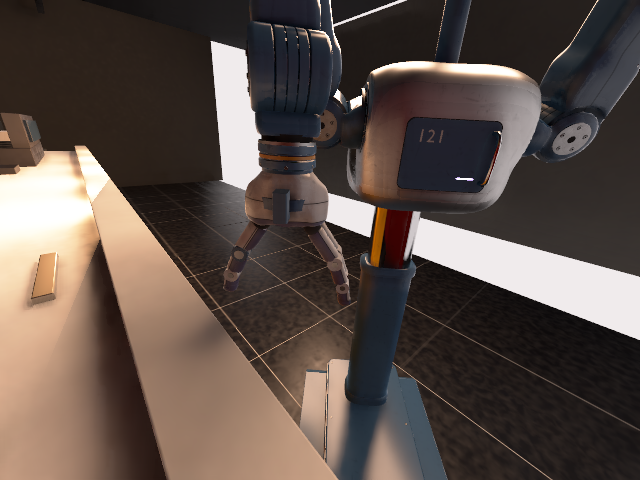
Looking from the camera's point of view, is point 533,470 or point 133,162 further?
point 133,162

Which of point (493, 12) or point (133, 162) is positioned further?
point (133, 162)

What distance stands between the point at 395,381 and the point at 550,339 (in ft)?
4.87

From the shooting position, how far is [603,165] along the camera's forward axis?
2856mm

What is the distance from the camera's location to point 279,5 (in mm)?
214

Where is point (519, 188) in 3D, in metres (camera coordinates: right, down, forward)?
(2.691, -0.695, 3.454)

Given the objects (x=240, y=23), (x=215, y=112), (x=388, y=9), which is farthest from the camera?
(x=215, y=112)

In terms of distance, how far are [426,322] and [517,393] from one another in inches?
24.83

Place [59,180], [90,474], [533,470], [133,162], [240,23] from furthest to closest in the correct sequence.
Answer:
[133,162] > [240,23] > [59,180] > [533,470] > [90,474]

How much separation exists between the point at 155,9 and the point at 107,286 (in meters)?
6.59

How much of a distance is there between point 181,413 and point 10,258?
583mm

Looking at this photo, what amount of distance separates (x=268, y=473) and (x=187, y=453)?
56mm

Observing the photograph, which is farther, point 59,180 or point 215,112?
point 215,112

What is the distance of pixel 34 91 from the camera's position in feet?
14.61

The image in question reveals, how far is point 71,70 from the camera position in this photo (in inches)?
183.43

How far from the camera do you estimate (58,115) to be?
4.72 meters

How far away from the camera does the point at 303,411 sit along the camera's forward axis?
3.440 ft

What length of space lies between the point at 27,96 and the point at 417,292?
273.48 inches

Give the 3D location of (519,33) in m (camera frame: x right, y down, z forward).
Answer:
(2.441, -2.526, 3.133)

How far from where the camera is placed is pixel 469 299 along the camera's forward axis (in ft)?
7.35

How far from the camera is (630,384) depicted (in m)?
1.50

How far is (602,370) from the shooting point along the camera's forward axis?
1.58 m

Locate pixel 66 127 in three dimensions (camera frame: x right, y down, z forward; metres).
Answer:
(-4.786, -2.124, 4.836)
